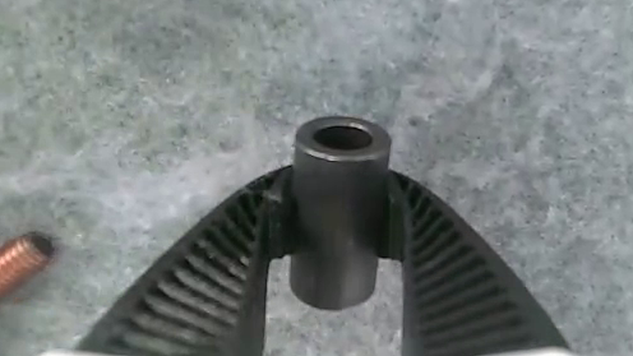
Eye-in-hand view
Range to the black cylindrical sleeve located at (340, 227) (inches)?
The black cylindrical sleeve located at (340, 227) sits about 4.5 inches away.
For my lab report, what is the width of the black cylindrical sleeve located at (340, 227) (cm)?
Probably around 1.9 centimetres.
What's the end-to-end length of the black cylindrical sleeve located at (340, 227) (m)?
Approximately 0.040 metres.
